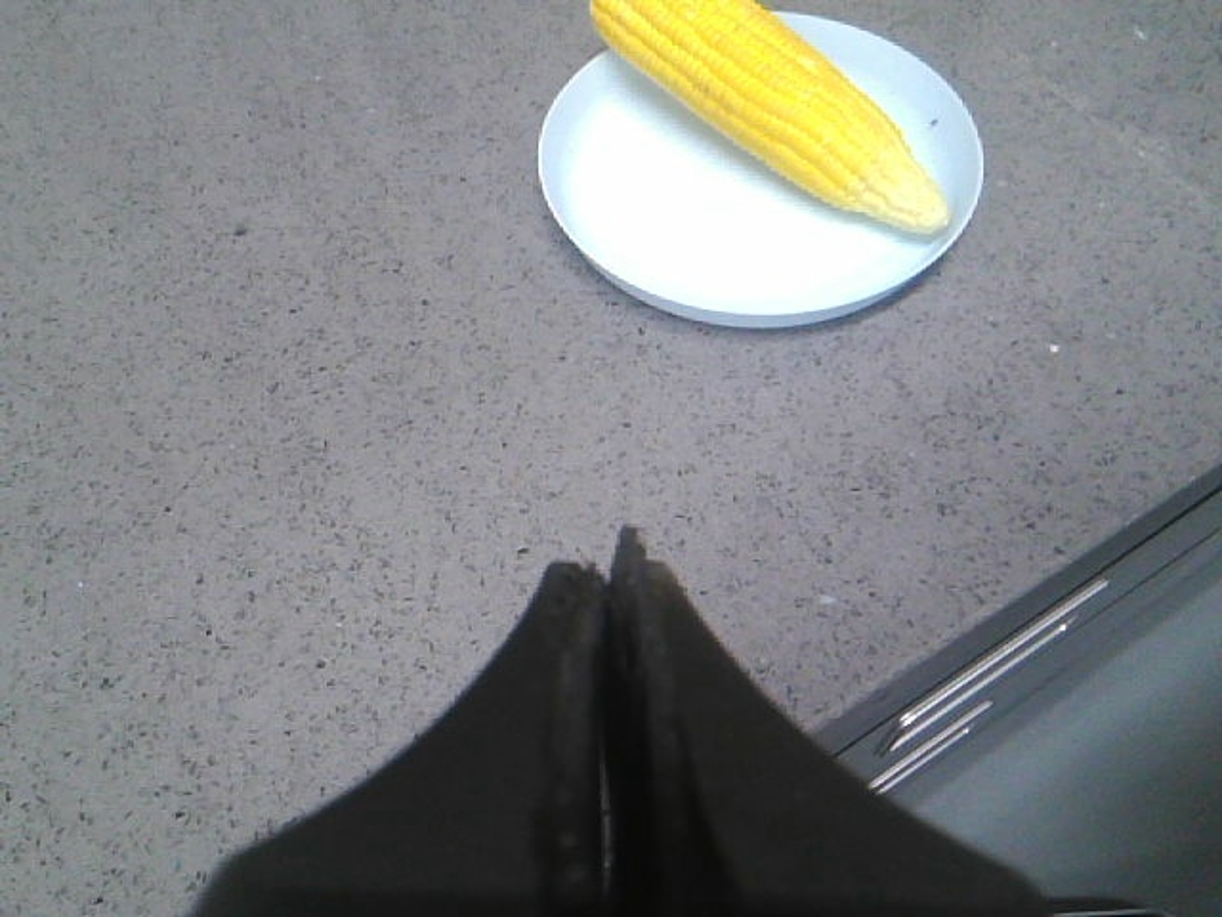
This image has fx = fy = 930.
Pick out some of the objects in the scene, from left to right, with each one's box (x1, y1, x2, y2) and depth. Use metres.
1. white plate: [538, 13, 983, 327]; 0.397 m
2. yellow corn cob: [590, 0, 949, 233]; 0.376 m

